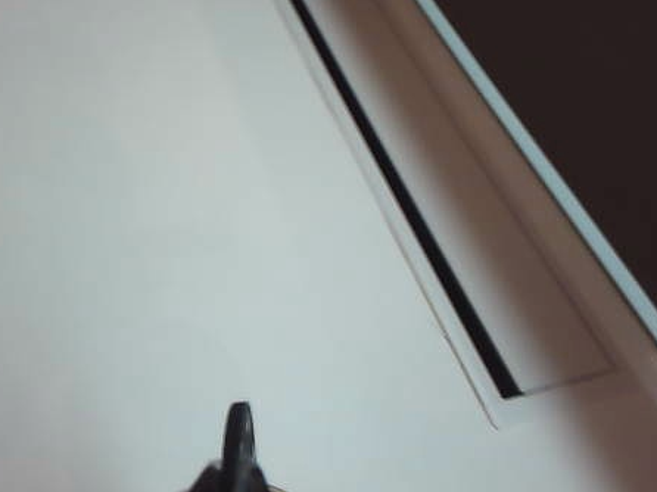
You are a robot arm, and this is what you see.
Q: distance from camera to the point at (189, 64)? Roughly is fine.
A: Roughly 44 centimeters
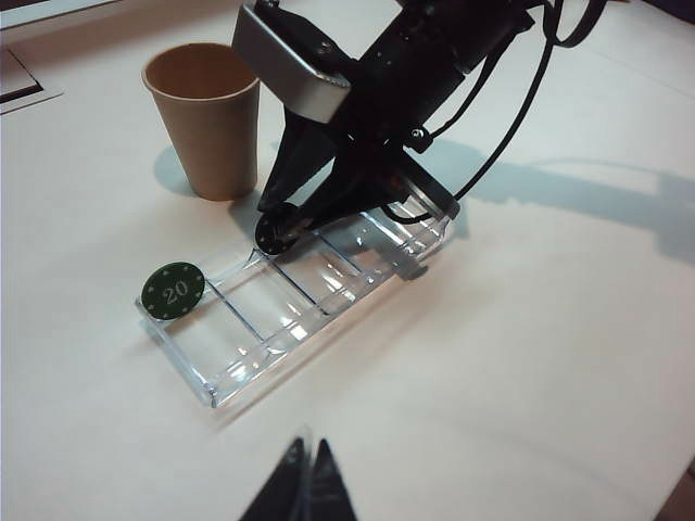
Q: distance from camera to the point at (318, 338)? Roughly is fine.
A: Roughly 30 centimeters
